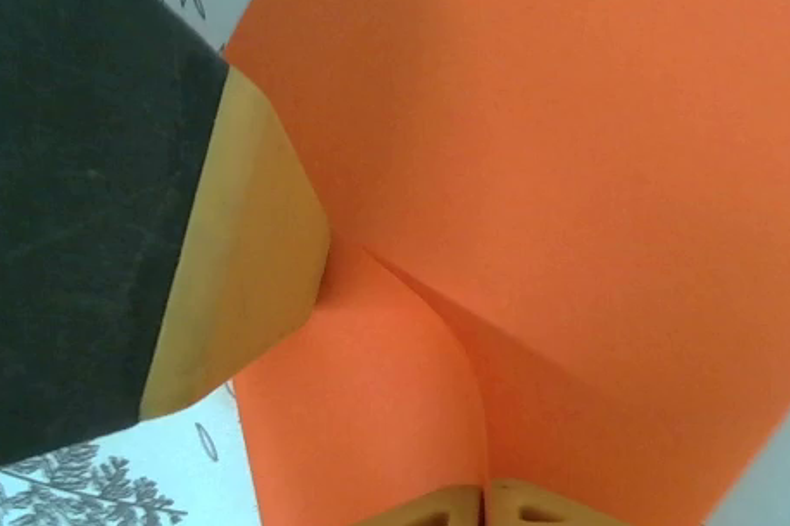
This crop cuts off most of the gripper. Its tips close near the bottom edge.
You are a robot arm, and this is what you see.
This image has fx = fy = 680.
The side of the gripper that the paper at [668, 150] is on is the right.
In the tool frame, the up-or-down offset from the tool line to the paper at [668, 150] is 5cm up.
